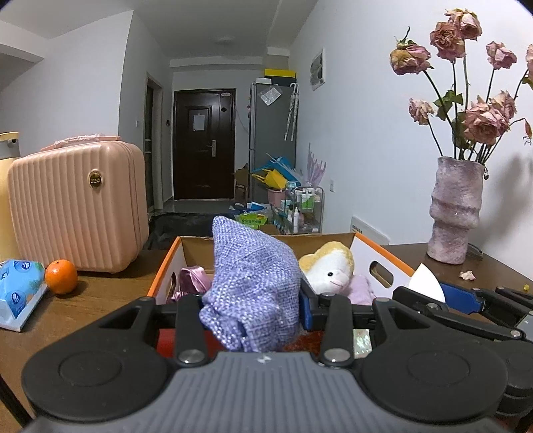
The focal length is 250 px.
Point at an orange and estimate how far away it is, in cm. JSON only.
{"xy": [62, 274], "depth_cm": 29.8}
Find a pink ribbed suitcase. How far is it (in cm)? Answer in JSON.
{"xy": [78, 194], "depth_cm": 33.1}
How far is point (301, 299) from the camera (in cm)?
11.6
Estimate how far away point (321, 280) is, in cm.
28.8
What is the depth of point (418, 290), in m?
0.164
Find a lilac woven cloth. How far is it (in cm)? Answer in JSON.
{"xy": [250, 302], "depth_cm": 9.3}
